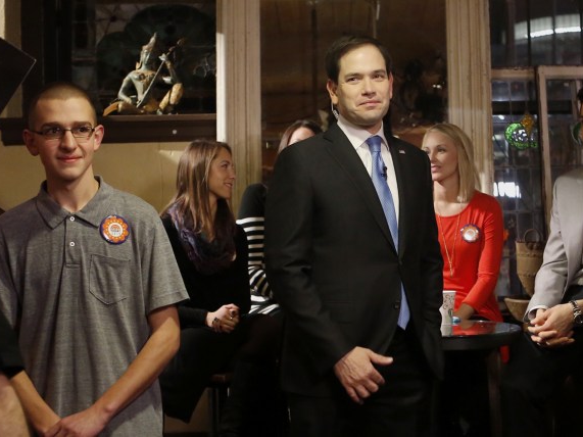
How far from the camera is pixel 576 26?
555cm

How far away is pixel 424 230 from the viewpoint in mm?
2526

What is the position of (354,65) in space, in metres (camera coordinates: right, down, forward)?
(0.19, -0.45, 2.46)

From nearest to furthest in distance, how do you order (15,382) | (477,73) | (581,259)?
1. (15,382)
2. (581,259)
3. (477,73)

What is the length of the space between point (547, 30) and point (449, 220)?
2.30 metres

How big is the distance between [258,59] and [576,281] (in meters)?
2.61

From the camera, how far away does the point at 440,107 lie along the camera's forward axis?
5.18 meters

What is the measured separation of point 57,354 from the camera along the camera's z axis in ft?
6.79

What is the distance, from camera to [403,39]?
523 centimetres

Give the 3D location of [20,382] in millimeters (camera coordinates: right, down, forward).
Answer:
(-632, 383, 2001)

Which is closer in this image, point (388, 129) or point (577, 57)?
point (388, 129)

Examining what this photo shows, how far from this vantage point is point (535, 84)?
537 centimetres

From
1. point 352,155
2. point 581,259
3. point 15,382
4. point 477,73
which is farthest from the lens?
point 477,73

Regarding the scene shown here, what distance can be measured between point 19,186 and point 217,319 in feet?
6.59

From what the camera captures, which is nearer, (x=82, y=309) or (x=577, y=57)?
(x=82, y=309)

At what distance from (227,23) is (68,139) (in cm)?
312

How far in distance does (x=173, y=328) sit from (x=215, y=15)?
11.5ft

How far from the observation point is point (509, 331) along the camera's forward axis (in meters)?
3.09

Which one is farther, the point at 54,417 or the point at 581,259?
the point at 581,259

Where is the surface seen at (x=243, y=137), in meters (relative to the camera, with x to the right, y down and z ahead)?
(-0.29, -0.49, 5.09)

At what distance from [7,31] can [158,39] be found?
90 cm

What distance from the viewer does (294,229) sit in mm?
2351

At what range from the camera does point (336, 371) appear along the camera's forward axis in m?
2.27
